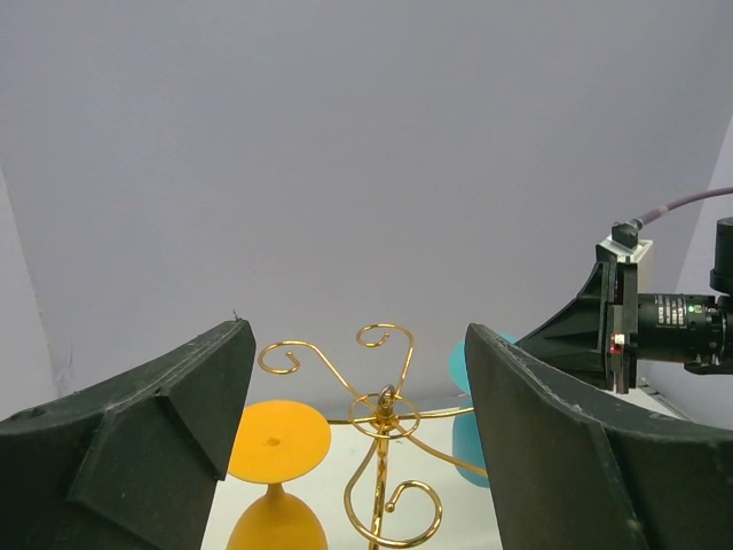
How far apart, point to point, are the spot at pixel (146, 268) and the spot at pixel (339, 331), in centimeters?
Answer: 32.7
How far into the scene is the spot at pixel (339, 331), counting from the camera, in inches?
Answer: 31.3
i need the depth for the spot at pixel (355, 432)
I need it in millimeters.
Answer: 802
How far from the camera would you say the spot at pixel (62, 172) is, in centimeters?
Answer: 59.4
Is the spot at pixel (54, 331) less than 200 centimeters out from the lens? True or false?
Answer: true
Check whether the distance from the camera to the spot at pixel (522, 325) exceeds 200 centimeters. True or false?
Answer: false
